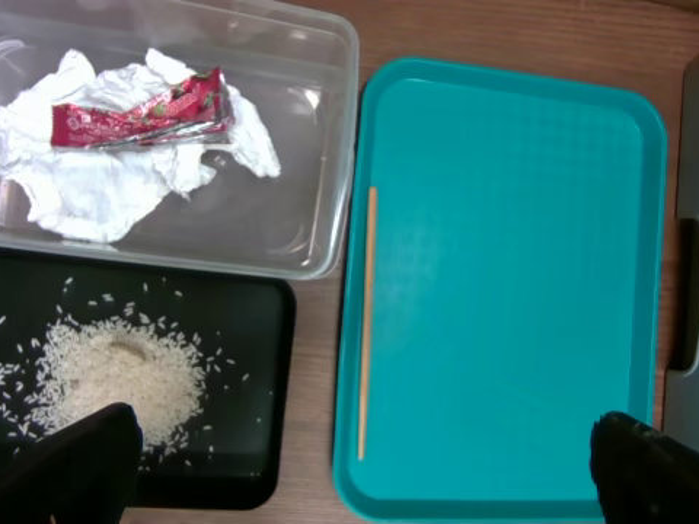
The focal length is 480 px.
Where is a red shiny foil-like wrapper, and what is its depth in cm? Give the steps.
Location: (187, 111)
Edges: (51, 143), (227, 102)
Size in pixels = sqrt((227 - 51)^2 + (143 - 102)^2) = 181 px
Real size ≈ 13.2 cm
Distance from the camera = focal length * real size / size in pixels = 480 * 13.2 / 181 = 35.0 cm
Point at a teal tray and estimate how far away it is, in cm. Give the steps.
Location: (510, 159)
Edges: (346, 286), (657, 303)
Size in pixels = sqrt((657 - 346)^2 + (303 - 286)^2) = 311 px
Real size ≈ 30.3 cm
Distance from the camera = focal length * real size / size in pixels = 480 * 30.3 / 311 = 46.8 cm
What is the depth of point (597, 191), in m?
0.465
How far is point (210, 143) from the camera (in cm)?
37.7
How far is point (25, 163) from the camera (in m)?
0.363
